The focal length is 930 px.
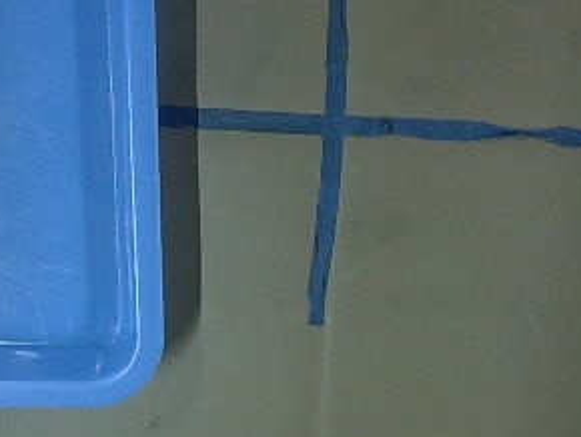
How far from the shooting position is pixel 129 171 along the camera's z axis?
0.429 metres

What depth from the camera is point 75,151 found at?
0.452 meters

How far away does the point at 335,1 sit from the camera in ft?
1.434

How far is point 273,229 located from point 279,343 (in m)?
0.060

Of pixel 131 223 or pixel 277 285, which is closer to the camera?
pixel 131 223

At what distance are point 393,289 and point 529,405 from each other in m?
0.097

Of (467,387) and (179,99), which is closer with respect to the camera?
(179,99)

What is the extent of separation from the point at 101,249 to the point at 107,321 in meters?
0.037

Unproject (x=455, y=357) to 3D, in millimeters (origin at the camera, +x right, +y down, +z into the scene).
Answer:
(85, 72, 474)

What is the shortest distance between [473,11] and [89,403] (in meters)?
0.261

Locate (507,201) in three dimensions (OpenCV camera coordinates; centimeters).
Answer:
(10.7, -0.8, 45.7)

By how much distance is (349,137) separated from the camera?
0.450 metres

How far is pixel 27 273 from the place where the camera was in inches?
18.29

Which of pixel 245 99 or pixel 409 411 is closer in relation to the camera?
pixel 245 99

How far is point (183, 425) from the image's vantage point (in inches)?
18.98

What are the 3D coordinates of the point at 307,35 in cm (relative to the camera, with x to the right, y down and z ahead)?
(0.8, -8.6, 44.0)

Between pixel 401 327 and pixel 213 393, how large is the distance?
0.340 feet

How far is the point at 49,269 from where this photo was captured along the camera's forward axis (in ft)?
1.523

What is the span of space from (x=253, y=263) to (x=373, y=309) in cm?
6.5

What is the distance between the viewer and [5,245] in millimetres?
462

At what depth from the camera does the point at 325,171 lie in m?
0.454
